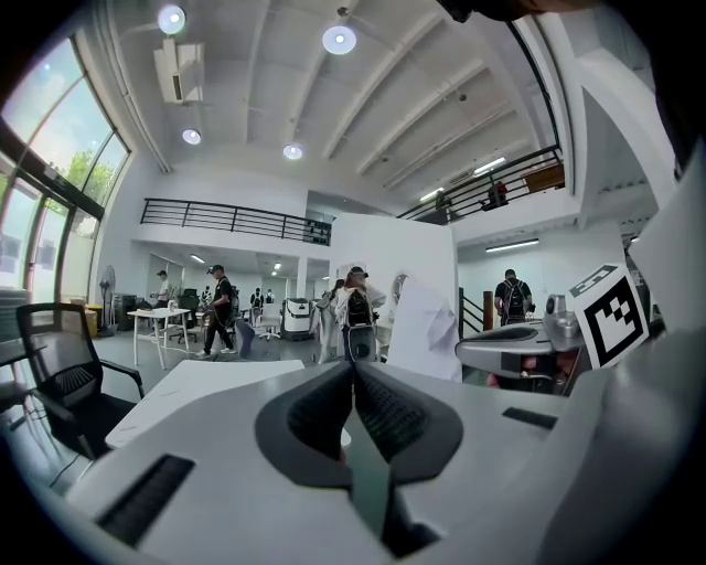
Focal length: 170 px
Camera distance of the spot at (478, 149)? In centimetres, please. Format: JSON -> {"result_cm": 447.8}
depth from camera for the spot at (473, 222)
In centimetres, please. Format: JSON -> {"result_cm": 350.7}
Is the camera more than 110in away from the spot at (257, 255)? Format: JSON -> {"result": true}
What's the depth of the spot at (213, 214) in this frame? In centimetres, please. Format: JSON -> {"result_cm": 446.0}
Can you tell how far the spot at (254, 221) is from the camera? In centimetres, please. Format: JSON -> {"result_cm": 510.6}
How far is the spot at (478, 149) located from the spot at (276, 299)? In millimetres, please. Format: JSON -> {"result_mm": 10553}
